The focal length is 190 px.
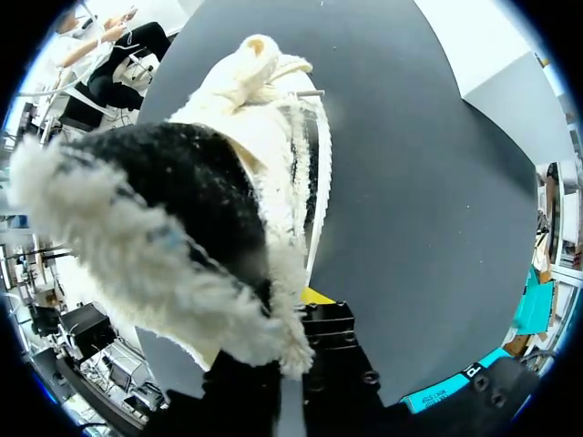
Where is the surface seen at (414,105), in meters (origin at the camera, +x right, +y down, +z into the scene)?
(0.117, -0.110, 0.136)

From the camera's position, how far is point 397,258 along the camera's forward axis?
5.62 inches

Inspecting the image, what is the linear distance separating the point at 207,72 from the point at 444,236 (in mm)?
291

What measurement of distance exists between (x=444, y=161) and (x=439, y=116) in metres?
0.05

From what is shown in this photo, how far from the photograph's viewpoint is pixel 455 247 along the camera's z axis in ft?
0.46

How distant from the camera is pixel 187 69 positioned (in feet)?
0.47

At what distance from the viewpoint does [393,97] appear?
137mm

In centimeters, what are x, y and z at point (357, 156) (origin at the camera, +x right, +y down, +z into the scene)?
(5.1, -4.9, 14.1)

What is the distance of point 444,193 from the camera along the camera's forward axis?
13.8 cm

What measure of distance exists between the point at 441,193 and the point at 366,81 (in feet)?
0.41

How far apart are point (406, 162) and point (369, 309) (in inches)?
5.18

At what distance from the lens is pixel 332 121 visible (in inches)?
5.54

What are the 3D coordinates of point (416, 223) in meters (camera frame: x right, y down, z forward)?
(0.106, 0.005, 0.141)

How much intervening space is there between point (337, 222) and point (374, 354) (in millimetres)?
146

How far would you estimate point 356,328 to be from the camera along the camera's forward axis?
0.480ft

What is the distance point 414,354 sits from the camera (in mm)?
145

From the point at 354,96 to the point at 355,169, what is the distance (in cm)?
7.0

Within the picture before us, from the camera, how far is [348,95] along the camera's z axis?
0.14 meters
